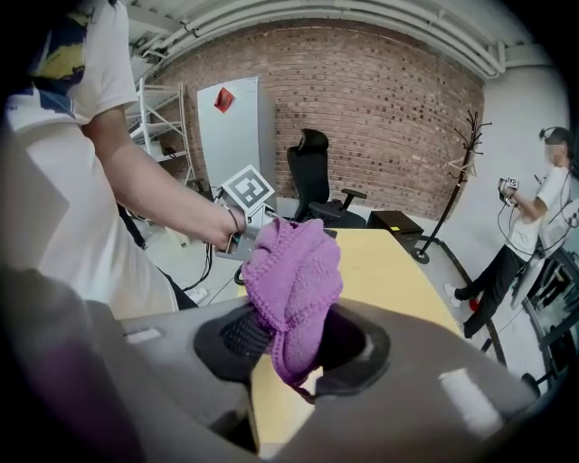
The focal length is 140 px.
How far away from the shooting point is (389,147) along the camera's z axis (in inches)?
45.10

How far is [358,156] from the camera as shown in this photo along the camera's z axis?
4.211 ft

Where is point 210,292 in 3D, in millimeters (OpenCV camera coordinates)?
(-708, 545, 997)

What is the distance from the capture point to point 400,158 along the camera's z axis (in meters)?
1.174

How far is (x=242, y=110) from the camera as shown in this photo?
735mm

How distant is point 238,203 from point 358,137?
1525 millimetres

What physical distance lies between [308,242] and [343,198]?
5.458 ft

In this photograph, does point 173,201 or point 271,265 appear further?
point 173,201

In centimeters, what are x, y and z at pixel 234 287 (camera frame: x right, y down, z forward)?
(-50.2, 50.2, 106.5)

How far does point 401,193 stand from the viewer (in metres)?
1.387

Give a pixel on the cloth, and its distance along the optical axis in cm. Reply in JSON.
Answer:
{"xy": [294, 280], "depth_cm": 8.4}

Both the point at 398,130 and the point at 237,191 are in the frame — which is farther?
the point at 398,130

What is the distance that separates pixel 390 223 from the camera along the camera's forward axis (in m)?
1.051

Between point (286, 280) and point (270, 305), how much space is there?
1.8 centimetres

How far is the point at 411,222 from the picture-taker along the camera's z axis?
3.562ft

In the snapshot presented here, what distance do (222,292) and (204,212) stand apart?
3.602 feet

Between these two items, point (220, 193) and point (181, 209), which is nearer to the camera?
point (181, 209)

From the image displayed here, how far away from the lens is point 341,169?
1404 millimetres
